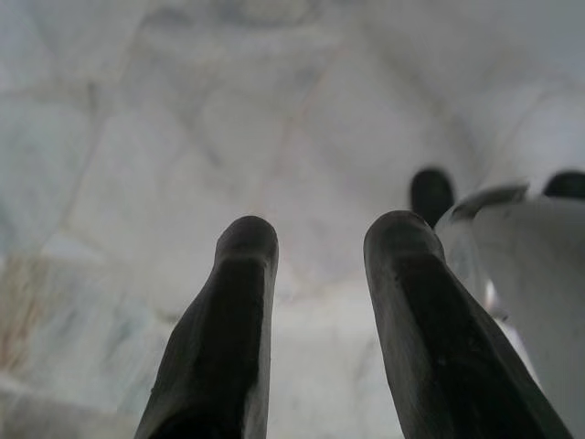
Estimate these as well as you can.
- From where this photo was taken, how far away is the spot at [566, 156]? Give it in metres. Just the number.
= 0.546
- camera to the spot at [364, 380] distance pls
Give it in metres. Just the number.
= 0.647
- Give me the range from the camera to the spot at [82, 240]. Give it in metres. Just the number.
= 0.687
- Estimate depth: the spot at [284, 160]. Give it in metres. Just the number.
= 0.604
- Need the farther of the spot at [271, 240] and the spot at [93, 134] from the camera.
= spot at [93, 134]
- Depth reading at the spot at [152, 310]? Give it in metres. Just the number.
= 0.683
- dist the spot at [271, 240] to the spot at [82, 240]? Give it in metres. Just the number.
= 0.710
